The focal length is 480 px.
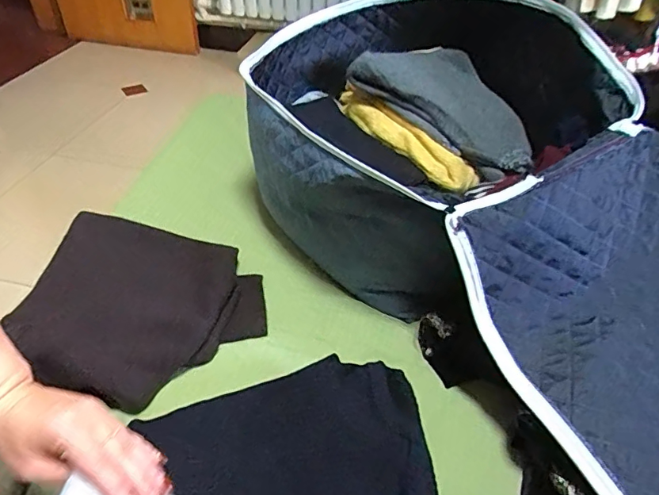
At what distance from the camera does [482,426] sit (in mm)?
566

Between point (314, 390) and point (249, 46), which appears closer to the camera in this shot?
point (314, 390)

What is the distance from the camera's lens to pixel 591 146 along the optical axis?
0.596 meters

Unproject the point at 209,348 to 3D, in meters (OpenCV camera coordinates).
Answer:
(-0.159, 0.133, 0.624)

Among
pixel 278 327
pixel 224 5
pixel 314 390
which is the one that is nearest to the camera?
pixel 314 390

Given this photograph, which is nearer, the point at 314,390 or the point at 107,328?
the point at 314,390

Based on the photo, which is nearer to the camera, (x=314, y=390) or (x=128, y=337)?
(x=314, y=390)

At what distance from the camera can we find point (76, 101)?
211.2 centimetres

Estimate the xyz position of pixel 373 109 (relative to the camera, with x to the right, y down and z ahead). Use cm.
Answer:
(8.0, -25.4, 87.4)

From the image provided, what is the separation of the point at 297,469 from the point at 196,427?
0.357 feet

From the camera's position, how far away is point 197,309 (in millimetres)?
635

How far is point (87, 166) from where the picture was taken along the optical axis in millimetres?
1936

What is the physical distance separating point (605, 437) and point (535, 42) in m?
0.715

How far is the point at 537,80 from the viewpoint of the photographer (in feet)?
3.146

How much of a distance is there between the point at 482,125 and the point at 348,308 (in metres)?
0.435

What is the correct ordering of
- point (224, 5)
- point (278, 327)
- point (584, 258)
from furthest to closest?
point (224, 5)
point (278, 327)
point (584, 258)

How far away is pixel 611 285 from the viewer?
0.569m

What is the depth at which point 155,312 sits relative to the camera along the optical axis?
624mm

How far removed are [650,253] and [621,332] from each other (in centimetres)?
11.8

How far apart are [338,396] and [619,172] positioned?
44.4cm

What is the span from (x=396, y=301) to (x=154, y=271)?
0.349m

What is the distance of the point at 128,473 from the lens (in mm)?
347

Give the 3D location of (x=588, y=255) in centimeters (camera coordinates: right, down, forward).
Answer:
(30.2, 0.9, 56.3)
